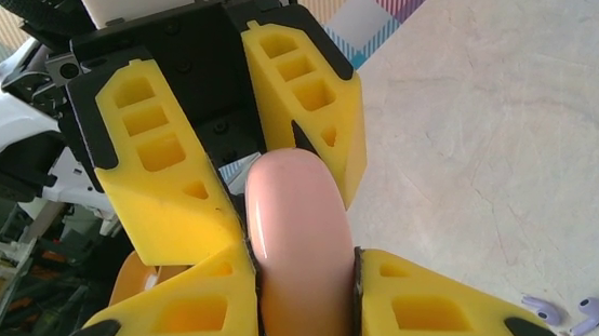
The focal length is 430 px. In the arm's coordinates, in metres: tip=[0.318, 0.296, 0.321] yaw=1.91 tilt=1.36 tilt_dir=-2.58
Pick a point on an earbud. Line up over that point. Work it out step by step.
Earbud: at (593, 307)
Where the gripper would land: (309, 273)
Gap right in the image ≈ -0.020 m (measured in the arm's xy plane; from this camera angle, the point appears right of the landing spot)
Gap up in the image ≈ 0.079 m (measured in the arm's xy plane; from this camera angle, the point appears below the landing spot)
Image right, in the arm's axes = (cos(yaw), sin(yaw)) = (cos(1.91), sin(1.91)) = (-0.333, 0.943)
Image up, in the arm's axes = (-sin(yaw), cos(yaw)) = (-0.943, -0.333)
Move = gap right × image right + gap up × image up = -0.020 × (-0.333, 0.943) + 0.079 × (-0.943, -0.333) = (-0.068, -0.045) m
Goal = tip + move = (0.318, 0.296) + (-0.068, -0.045) = (0.250, 0.251) m
Length of the move = √((-0.068)² + (-0.045)²) = 0.082 m
Lined up already (within 0.02 m)? 0.082 ≥ 0.02, so no
